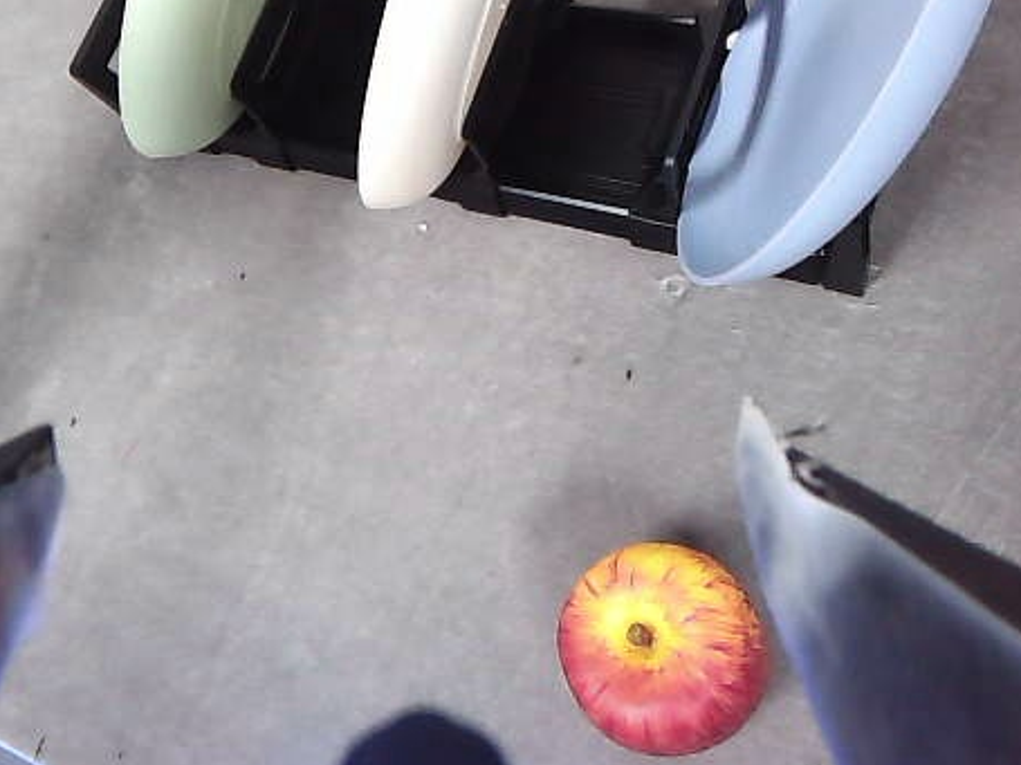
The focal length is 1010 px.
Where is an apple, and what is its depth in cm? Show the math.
Position in the image: (663, 633)
Edge pixels: (592, 720), (733, 578)
Size in the image = √((733 - 592)² + (720 - 578)²) = 200 px
Physical size ≈ 6.8 cm
Distance from the camera = focal length · physical size / size in the image = 1010 · 6.8 / 200 = 34.3 cm
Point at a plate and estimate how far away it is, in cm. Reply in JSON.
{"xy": [871, 3], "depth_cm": 38.5}
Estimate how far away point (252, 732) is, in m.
0.448
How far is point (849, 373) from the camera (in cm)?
41.3
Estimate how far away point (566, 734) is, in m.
0.402
